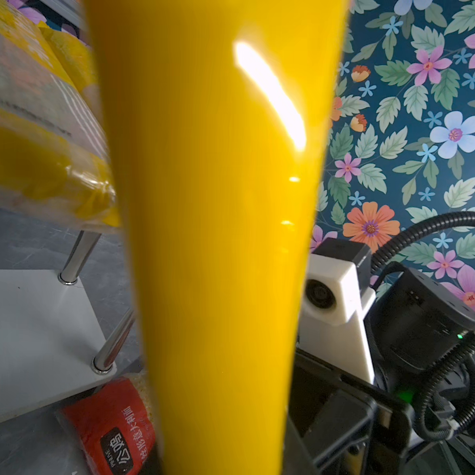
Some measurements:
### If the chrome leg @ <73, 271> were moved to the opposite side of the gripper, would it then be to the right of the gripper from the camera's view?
Yes

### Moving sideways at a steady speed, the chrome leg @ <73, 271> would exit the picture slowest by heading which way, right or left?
Right

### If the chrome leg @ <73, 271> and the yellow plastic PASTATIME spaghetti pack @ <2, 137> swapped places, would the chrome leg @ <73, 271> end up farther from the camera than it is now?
No

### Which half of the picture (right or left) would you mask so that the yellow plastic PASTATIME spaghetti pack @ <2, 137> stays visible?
Right

